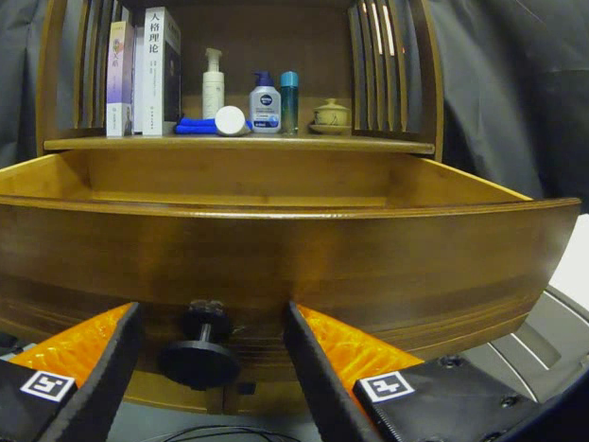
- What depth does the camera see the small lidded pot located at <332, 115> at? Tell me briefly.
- Roughly 59.3 centimeters from the viewpoint.
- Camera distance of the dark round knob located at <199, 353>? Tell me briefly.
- The dark round knob located at <199, 353> sits about 11.8 centimeters away.
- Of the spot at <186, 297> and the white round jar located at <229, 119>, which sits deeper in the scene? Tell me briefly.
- The white round jar located at <229, 119> is deeper.
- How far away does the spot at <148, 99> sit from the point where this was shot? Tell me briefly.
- I'd say 43.1 centimeters.
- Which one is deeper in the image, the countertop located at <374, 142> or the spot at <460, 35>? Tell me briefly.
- It would be the spot at <460, 35>.
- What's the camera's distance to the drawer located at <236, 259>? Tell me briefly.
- I'd estimate 14.0 centimeters.
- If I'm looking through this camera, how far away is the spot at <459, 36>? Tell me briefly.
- I'd estimate 98.7 centimeters.
